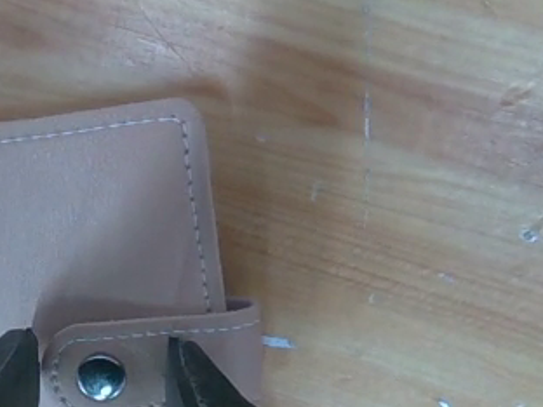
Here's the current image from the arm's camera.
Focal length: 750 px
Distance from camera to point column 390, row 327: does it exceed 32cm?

No

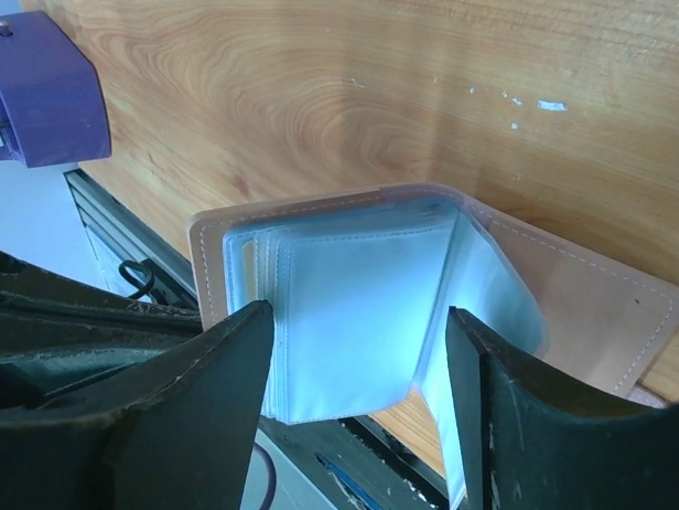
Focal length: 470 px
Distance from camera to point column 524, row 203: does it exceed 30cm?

No

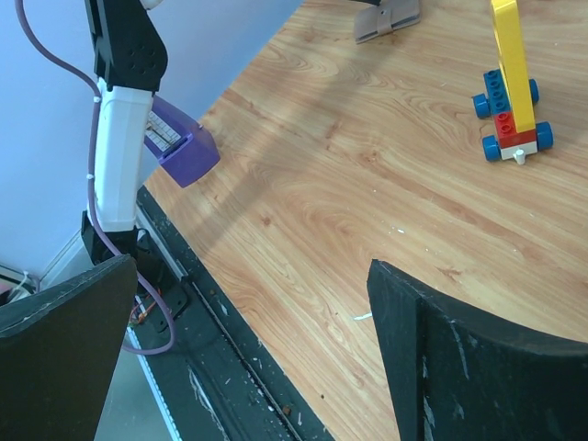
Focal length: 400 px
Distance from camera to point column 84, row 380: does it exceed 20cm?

No

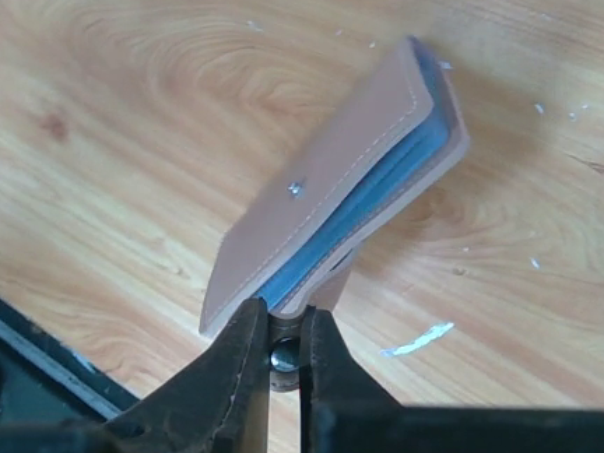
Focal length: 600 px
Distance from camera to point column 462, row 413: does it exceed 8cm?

No

